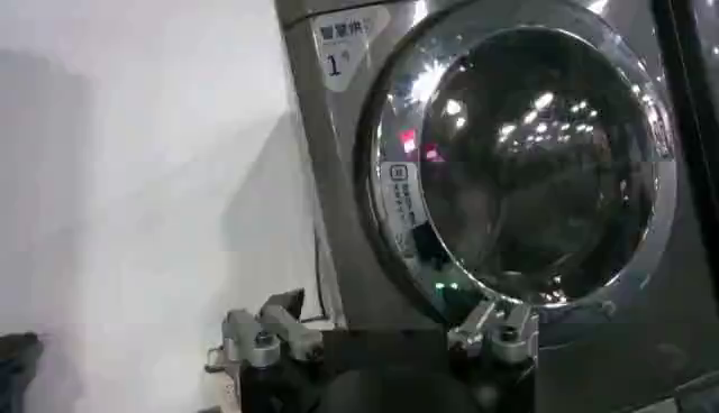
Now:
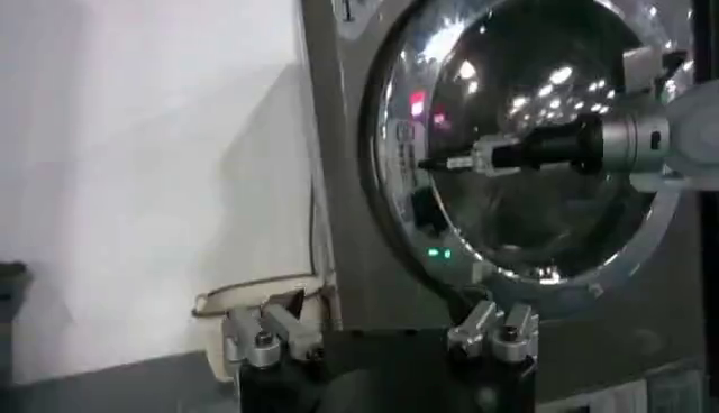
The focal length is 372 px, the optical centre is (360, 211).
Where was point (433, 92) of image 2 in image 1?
[422, 130]
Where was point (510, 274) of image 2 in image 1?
[515, 300]
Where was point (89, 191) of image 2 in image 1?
[98, 254]
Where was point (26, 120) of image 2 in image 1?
[37, 192]
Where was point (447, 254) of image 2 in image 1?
[454, 286]
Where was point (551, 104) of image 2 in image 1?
[537, 129]
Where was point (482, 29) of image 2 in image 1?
[462, 69]
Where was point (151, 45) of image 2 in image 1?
[152, 110]
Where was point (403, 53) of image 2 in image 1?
[390, 97]
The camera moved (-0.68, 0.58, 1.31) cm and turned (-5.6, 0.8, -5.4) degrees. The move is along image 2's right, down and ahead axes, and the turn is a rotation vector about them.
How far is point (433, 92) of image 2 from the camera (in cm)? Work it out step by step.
Match in image 1: (422, 130)
Lens distortion: small
Corrected for the turn = (422, 130) rotated by (5.6, -0.8, 5.4) degrees = (427, 97)
Shift in x = 427 - 433 = -6 px, too small to triangulate
Depth by eye: about 52.3 cm
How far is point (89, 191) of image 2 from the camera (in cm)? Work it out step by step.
Match in image 1: (98, 254)
Lens distortion: small
Corrected for the turn = (98, 254) rotated by (5.6, -0.8, 5.4) degrees = (90, 193)
Shift in y = 193 - 191 = 2 px, too small to triangulate
Depth by eye: about 109.0 cm
